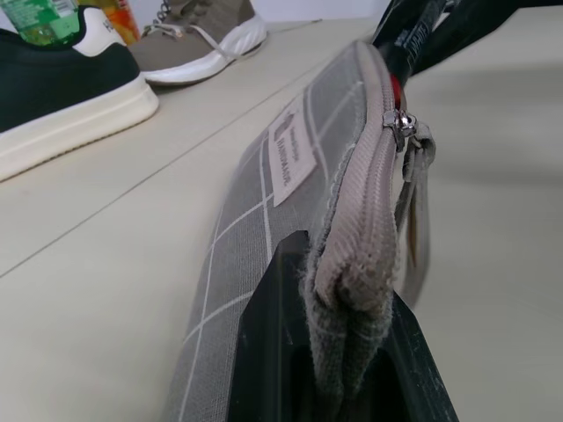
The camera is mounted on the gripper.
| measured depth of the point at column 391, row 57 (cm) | 12.7 |
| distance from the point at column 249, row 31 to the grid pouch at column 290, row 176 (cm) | 46.3 |
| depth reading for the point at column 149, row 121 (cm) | 37.1 |
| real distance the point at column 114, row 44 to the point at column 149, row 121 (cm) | 8.0 |
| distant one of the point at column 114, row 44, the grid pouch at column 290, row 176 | point at column 114, row 44 |
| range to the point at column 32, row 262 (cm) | 21.0 |
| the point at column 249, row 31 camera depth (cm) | 51.1 |
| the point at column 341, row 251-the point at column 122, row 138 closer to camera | point at column 341, row 251 |
